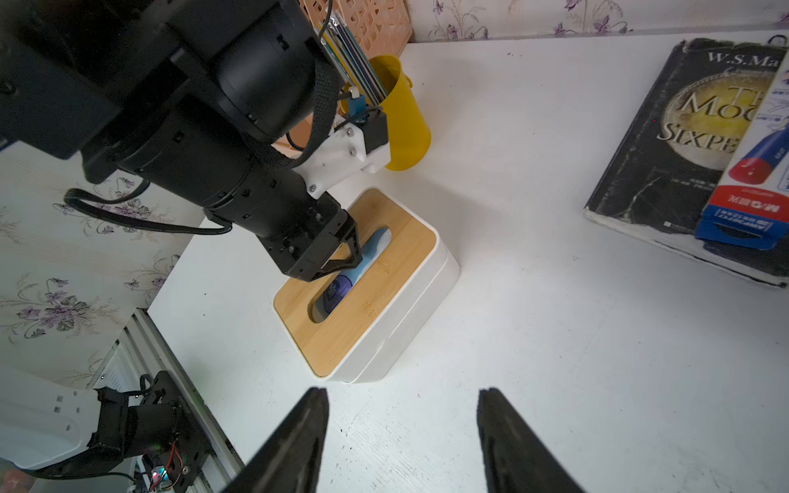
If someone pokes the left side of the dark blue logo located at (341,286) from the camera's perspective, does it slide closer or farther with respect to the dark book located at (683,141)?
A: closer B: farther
A
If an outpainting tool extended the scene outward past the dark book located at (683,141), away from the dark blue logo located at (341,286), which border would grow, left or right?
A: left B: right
B
